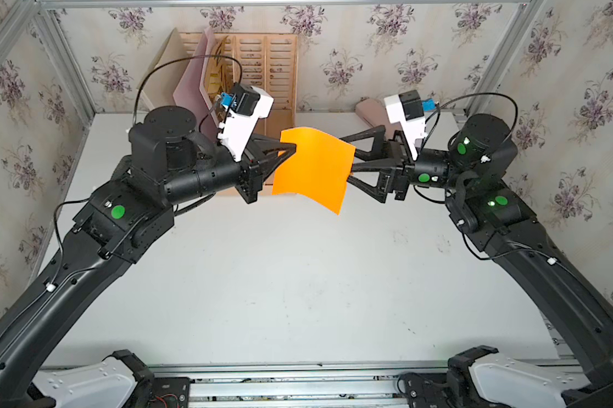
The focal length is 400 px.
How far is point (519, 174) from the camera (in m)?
1.068
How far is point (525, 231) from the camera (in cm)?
50.4
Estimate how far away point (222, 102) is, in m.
0.470
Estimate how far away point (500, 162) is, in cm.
50.1
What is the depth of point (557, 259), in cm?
47.5
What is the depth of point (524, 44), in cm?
105.3
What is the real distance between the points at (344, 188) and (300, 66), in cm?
65.3
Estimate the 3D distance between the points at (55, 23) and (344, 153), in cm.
85.5
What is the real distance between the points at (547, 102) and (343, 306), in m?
0.702
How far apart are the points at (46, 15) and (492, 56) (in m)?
1.177
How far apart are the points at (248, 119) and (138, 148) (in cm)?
13.5
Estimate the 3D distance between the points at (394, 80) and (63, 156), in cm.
97.8
